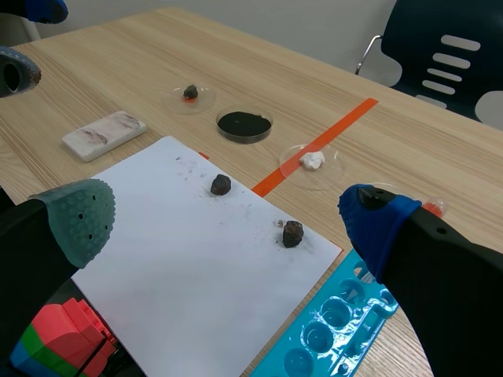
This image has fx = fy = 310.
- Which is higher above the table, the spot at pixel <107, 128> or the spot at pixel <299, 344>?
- the spot at pixel <299, 344>
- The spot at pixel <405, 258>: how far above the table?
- 21.5cm
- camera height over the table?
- 29.1cm
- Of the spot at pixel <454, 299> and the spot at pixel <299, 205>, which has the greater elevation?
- the spot at pixel <454, 299>
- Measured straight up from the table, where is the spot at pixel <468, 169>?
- 0.0cm
